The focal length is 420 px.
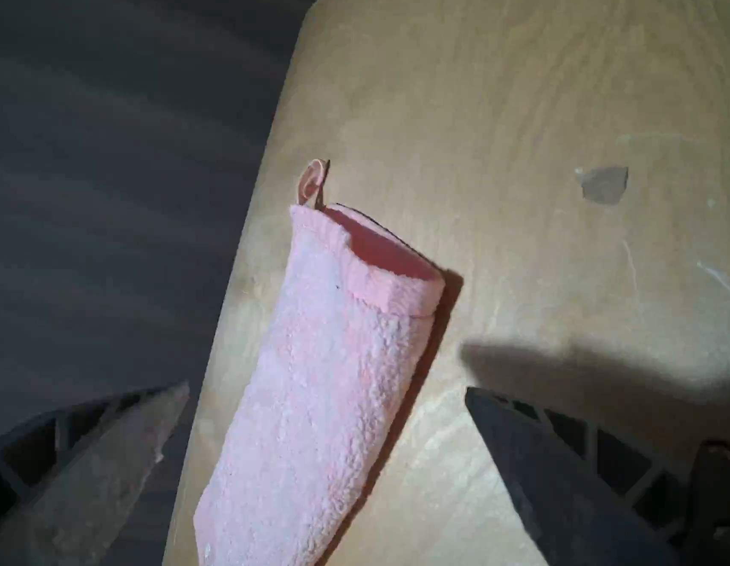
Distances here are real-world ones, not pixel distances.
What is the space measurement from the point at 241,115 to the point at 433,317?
936 mm

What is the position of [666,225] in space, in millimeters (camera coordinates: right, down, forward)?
(86, -16, 113)

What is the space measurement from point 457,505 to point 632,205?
119mm

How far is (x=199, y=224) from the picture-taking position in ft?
3.174

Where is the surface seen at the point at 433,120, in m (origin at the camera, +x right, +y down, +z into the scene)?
(0.037, -0.085, 0.216)

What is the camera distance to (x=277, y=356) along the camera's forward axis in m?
0.303

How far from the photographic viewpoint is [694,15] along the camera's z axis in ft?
0.355

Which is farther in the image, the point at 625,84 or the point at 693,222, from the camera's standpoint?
the point at 625,84

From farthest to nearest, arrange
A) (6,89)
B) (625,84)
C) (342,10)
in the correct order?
(6,89) > (342,10) > (625,84)

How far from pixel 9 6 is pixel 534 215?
1.102 meters

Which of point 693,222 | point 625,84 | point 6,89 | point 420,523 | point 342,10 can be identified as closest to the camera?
point 693,222

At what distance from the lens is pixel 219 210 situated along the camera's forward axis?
0.981m

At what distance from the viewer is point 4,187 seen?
747mm

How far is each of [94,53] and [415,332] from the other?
3.248 ft

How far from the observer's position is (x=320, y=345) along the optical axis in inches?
9.81

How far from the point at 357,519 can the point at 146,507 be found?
1.170 meters

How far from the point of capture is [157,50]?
82.8 centimetres

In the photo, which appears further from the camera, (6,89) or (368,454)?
(6,89)

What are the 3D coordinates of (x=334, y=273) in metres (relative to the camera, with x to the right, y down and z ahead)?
(-0.018, -0.006, 0.249)

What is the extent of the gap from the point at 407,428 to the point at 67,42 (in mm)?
1029

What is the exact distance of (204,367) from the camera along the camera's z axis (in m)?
1.057

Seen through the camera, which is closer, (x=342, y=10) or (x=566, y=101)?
(x=566, y=101)

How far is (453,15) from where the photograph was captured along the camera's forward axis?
0.715 feet
